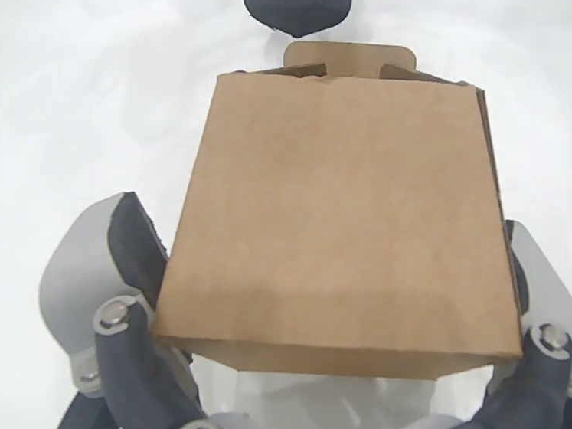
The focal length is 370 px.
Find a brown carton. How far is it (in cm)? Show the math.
Position in the image: (342, 178)
Opposite edges: (184, 201), (503, 217)
Size in the image = sqrt((503 - 184)**2 + (217 - 201)**2) = 319 px
Real size ~ 8.4 cm
Depth = focal length * real size / size in the image = 370 * 8.4 / 319 = 9.7 cm
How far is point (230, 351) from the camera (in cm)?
9.5
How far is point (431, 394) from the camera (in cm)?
14.2
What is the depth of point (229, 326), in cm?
8.4
